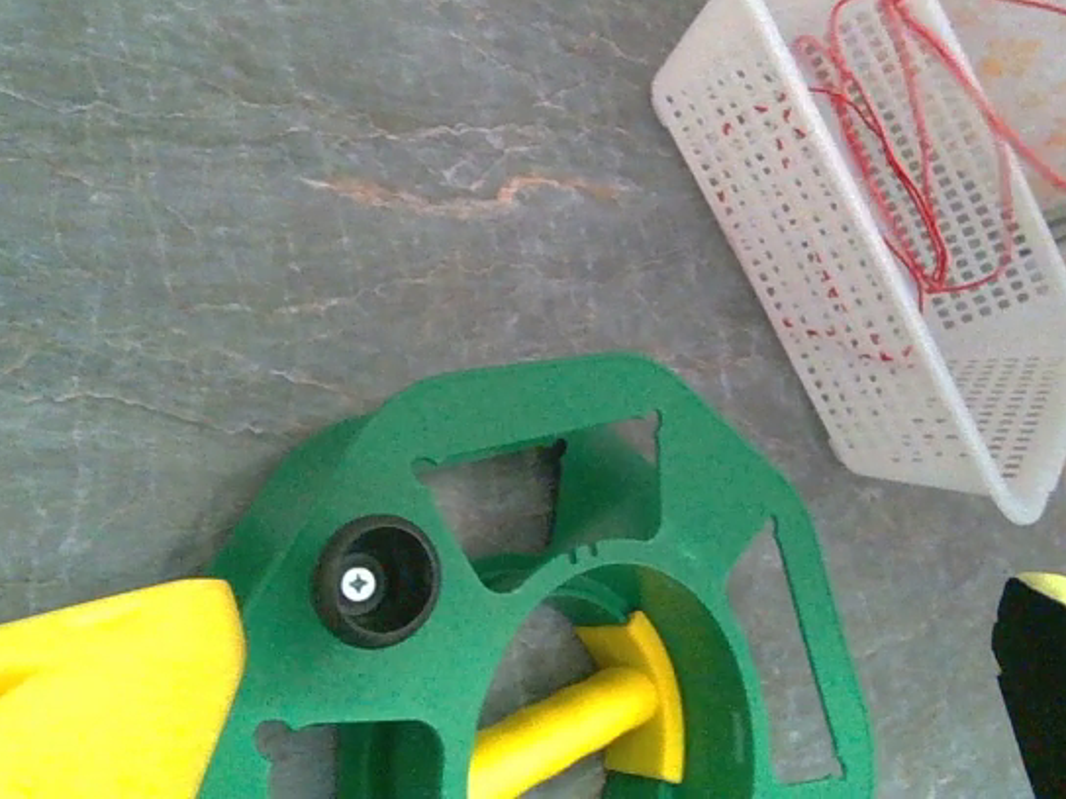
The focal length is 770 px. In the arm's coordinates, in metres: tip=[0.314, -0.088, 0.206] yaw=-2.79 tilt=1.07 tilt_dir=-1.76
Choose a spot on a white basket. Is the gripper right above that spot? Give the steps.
White basket: at (953, 396)
Spot straight below the gripper: (168, 641)
Error right in the image ≈ 0.306 m
Error up in the image ≈ 0.114 m
Image right, in the arm's axes = (cos(yaw), sin(yaw)) = (cos(-2.79), sin(-2.79)) = (-0.939, -0.344)
Image up, in the arm's axes = (-sin(yaw), cos(yaw)) = (0.344, -0.939)
Move = error right × image right + error up × image up = 0.306 × (-0.939, -0.344) + 0.114 × (0.344, -0.939) = (-0.248, -0.212) m
Target = tip + move = (0.314, -0.088) + (-0.248, -0.212) = (0.066, -0.300) m
Distance to move = √((-0.248)² + (-0.212)²) = 0.326 m
Lined up (within 0.02 m)? 0.326 ≥ 0.02, so no
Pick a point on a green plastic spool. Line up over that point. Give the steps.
Green plastic spool: at (647, 539)
Spot straight below the gripper: (168, 641)
Error right in the image ≈ 0.131 m
Error up in the image ≈ 0.034 m
Image right, in the arm's axes = (cos(yaw), sin(yaw)) = (cos(-2.79), sin(-2.79)) = (-0.939, -0.344)
Image up, in the arm's axes = (-sin(yaw), cos(yaw)) = (0.344, -0.939)
Move = error right × image right + error up × image up = 0.131 × (-0.939, -0.344) + 0.034 × (0.344, -0.939) = (-0.111, -0.077) m
Target = tip + move = (0.314, -0.088) + (-0.111, -0.077) = (0.203, -0.165) m
Distance to move = √((-0.111)² + (-0.077)²) = 0.135 m
Lined up before moving (within 0.02 m)? 0.135 ≥ 0.02, so no
